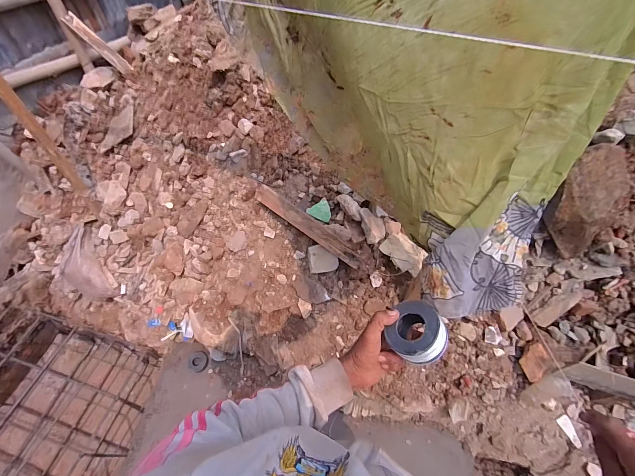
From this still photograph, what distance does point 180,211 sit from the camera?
1.47 meters

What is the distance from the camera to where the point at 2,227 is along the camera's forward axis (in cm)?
170.7

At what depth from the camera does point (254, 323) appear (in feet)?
4.52

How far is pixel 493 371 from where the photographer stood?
52.57 inches

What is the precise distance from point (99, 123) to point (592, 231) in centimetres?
234.4

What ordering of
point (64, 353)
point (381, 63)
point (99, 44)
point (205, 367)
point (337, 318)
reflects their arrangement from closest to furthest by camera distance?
point (381, 63) < point (337, 318) < point (205, 367) < point (99, 44) < point (64, 353)

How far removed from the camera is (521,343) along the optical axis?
1356mm

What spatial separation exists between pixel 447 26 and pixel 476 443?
1641 millimetres

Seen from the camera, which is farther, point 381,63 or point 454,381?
point 454,381

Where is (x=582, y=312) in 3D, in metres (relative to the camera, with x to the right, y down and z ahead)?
(1.166, 0.327, 1.367)

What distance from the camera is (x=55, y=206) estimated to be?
1.75m

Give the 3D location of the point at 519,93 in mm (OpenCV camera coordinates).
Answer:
(220, -158, 340)

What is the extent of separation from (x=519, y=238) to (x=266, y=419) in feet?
1.40

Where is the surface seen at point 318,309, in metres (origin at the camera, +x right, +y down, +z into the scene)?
(0.004, 0.295, 1.275)

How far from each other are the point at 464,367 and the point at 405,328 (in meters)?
1.04

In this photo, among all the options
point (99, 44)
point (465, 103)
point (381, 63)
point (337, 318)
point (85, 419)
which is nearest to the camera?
point (465, 103)

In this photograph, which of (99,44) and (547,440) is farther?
(99,44)

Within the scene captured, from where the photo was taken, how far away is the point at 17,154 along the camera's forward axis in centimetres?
168.2

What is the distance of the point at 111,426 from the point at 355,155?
7.227 ft

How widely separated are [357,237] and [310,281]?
0.867ft

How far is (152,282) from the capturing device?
1.52 meters

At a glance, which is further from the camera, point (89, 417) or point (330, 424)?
point (89, 417)

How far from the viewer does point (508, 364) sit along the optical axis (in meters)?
1.36
